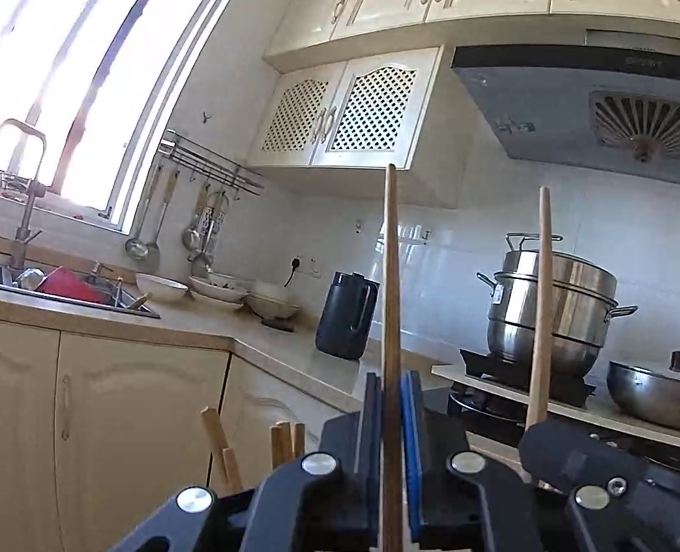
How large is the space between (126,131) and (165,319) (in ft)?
2.596

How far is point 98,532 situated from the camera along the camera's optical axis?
2.237 feet

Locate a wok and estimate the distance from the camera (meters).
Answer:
(671, 389), 0.503 meters

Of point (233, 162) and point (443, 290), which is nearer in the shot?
point (443, 290)

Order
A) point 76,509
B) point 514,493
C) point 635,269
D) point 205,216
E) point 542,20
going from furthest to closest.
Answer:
point 205,216 > point 635,269 > point 542,20 > point 76,509 > point 514,493

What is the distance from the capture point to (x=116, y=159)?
1.233 metres

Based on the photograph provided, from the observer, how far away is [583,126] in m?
0.861

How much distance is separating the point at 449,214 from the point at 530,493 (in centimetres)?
132.5

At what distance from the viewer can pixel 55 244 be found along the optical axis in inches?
40.59

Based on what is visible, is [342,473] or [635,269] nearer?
[342,473]

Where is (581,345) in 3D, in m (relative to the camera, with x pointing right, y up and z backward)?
(0.486, -0.142, -0.697)

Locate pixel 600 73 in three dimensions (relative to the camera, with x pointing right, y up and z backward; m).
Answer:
(0.519, 0.424, -0.617)

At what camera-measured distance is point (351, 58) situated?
1.310 meters

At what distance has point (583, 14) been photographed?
690mm

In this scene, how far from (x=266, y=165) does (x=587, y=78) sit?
1.129 metres

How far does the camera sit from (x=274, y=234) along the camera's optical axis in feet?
5.608

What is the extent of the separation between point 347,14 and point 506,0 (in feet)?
1.965

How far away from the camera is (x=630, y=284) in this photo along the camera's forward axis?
0.915 meters
